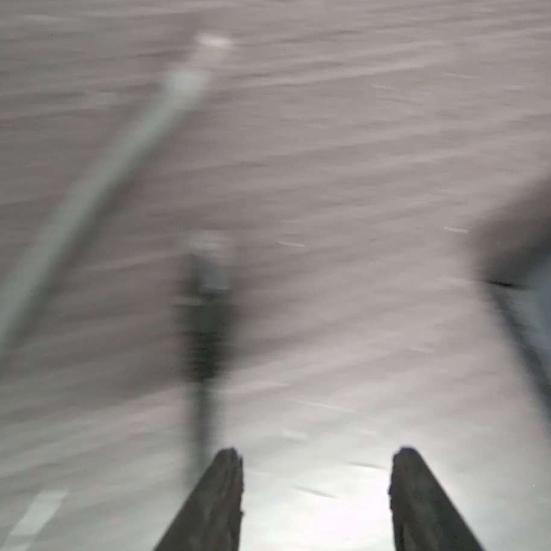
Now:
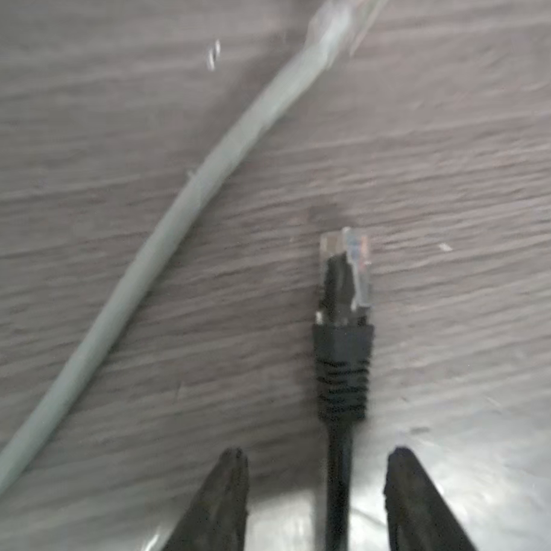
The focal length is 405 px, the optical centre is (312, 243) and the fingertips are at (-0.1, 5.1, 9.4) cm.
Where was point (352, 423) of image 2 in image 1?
[222, 385]
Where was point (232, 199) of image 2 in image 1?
[118, 212]
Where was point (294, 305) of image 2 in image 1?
[174, 294]
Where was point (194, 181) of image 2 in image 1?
[79, 200]
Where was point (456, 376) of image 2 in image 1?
[306, 344]
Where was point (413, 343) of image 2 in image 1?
[270, 319]
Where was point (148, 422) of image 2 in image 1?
[50, 395]
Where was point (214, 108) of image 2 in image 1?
[97, 142]
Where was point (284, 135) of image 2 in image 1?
[159, 162]
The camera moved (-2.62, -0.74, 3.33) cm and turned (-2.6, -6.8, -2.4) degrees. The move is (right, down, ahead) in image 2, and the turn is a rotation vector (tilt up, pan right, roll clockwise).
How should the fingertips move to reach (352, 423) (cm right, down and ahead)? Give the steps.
Same point in image 1: (222, 385)
Lens distortion: small
With the camera's turn undone = (222, 385) rotated by (2.6, 6.8, 2.4) degrees = (267, 359)
Shift in x = 267 - 352 = -85 px
Pixels from centre = 267 - 312 = -45 px
Depth = (focal length × move right - pixels from centre × move ahead) / shift = (405 × (-2.62) - (-45) × 3.33) / (-85) = (-1061.1 - (-149.85)) / (-85) = -911.25 / (-85) = 10.7 cm
Right of the camera ≈ 1.1 cm
Down from the camera ≈ 4.4 cm
From the fingertips = (right, down, depth) - fingertips = (1.1, 4.4, 10.7) - (-0.1, 5.1, 9.4) = (1.2, -0.7, 1.3) cm
Is that point where the fingertips would close? maybe
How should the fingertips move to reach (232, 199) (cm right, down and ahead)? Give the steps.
Same point in image 1: (118, 212)
Lens distortion: small
With the camera's turn undone = (118, 212) rotated by (2.6, 6.8, 2.4) degrees = (175, 189)
Shift in x = 175 - 232 = -57 px
Pixels from centre = 175 - 312 = -137 px
Depth = (focal length × move right - pixels from centre × move ahead) / shift = (405 × (-2.62) - (-137) × 3.33) / (-57) = (-1061.1 - (-456.21)) / (-57) = -604.89 / (-57) = 10.6 cm
Right of the camera = (x - centre x) × depth / focal length = (232 - 312) × 10.6 / 405 = -2.1 cm
Down from the camera = (y - centre y) × depth / focal length = (199 - 243) × 10.6 / 405 = -1.2 cm
From the fingertips = (right, down, depth) - fingertips = (-2.1, -1.2, 10.6) - (-0.1, 5.1, 9.4) = (-2.0, -6.3, 1.2) cm
Is that point where the fingertips would close? no
